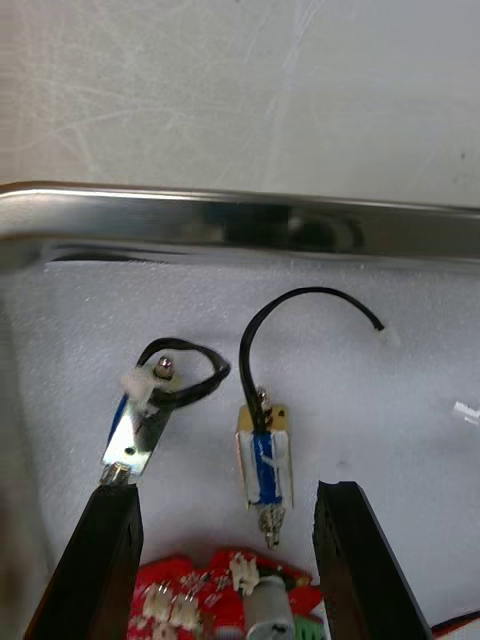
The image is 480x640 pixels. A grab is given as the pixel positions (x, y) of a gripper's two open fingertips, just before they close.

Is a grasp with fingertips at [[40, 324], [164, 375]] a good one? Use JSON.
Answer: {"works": false, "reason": "finger_hits_object"}

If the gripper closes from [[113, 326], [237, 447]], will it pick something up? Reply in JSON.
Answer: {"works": false, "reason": "slips"}

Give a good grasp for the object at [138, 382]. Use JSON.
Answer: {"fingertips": [[87, 385], [188, 441]]}

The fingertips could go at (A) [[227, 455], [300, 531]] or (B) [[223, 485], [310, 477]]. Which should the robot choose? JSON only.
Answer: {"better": "B", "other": "slips"}

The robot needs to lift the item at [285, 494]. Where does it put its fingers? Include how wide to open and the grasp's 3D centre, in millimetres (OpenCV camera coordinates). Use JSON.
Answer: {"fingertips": [[210, 479], [322, 466]], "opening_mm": 38, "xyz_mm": [12, 55, 133]}

